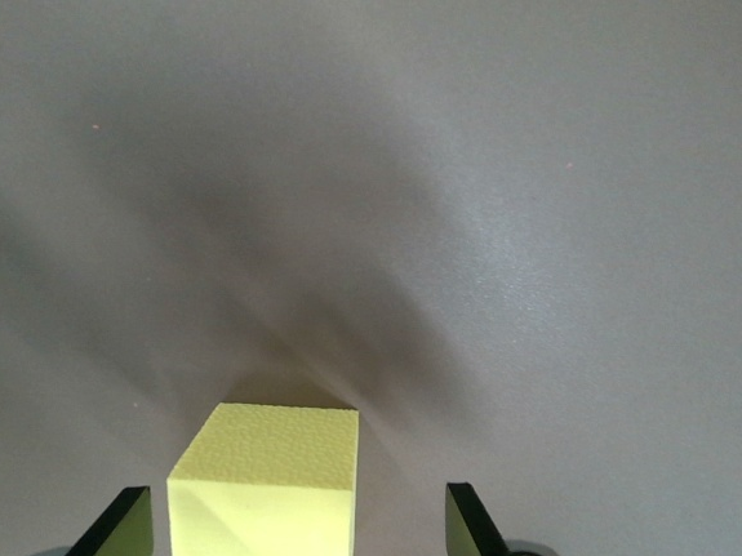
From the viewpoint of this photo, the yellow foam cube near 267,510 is 156 mm away.
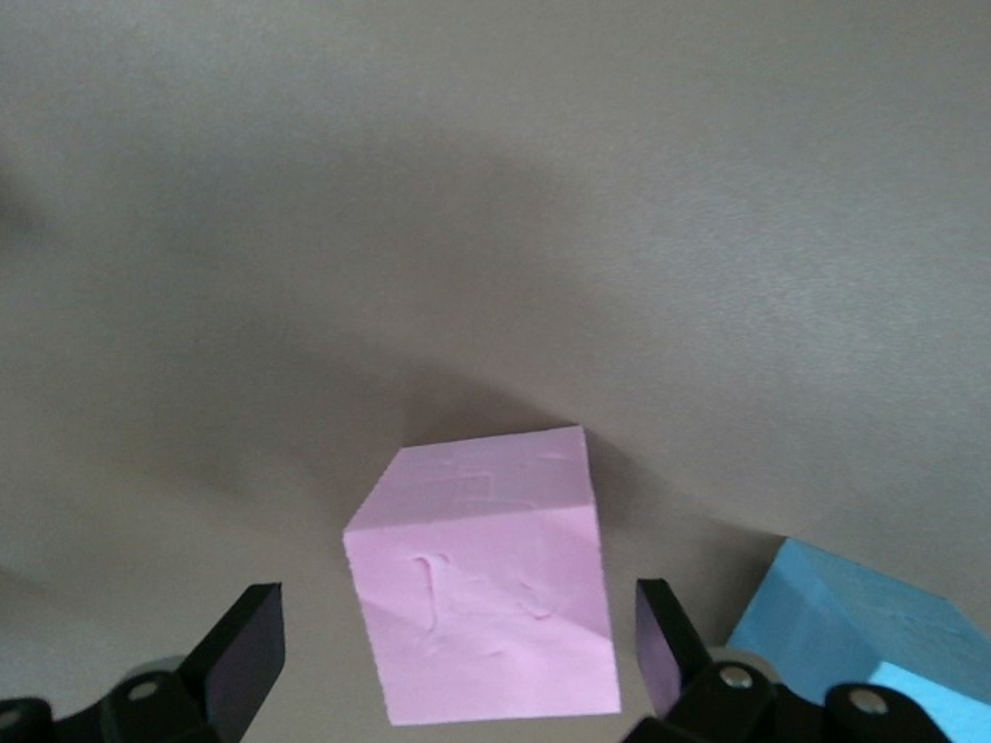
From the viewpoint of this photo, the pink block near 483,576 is 143 mm away.
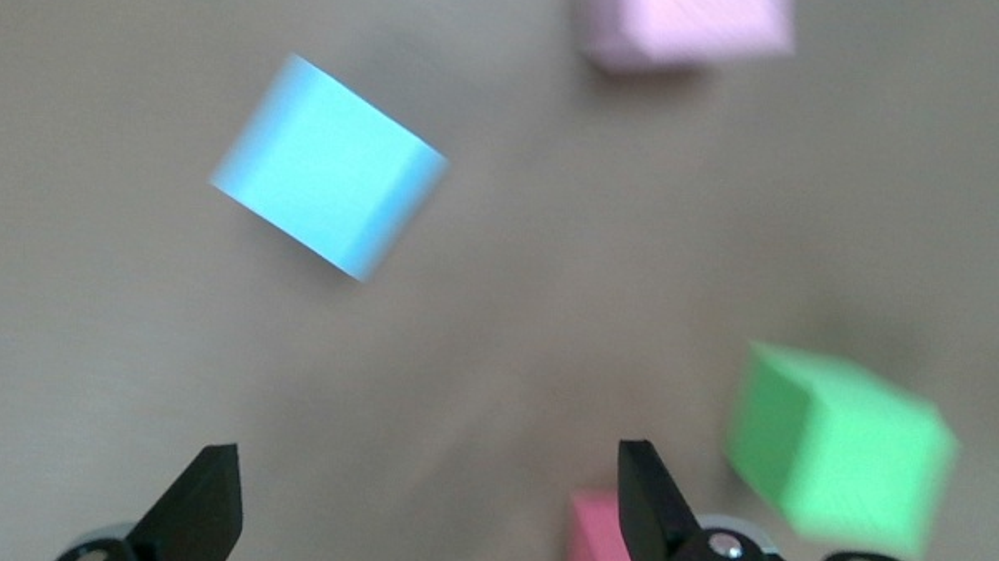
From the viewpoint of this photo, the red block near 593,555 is 314 mm away.
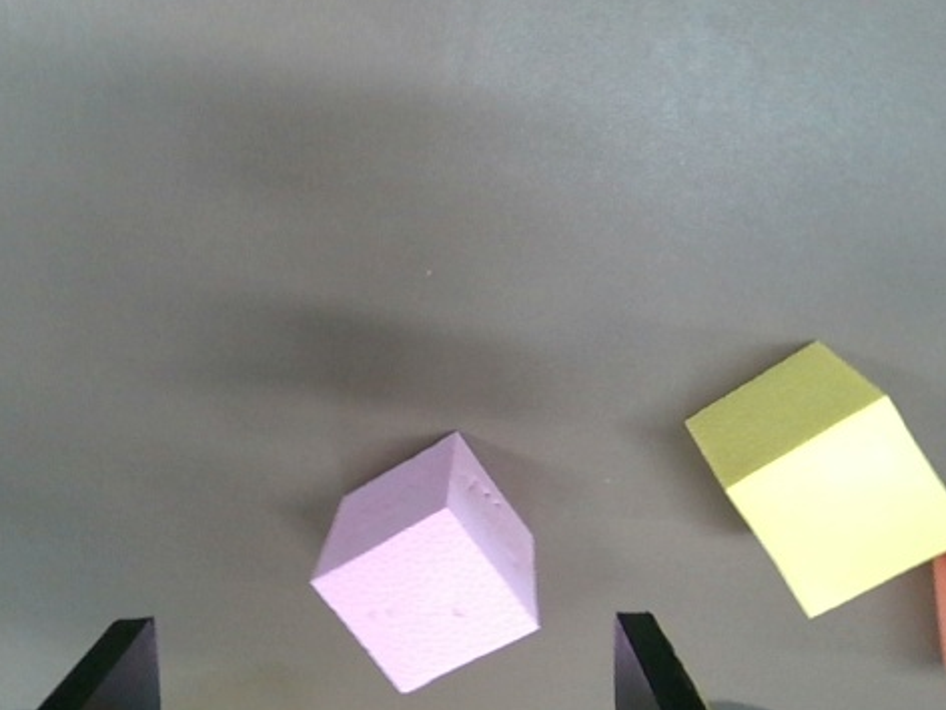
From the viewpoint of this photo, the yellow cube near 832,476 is 257 mm away.
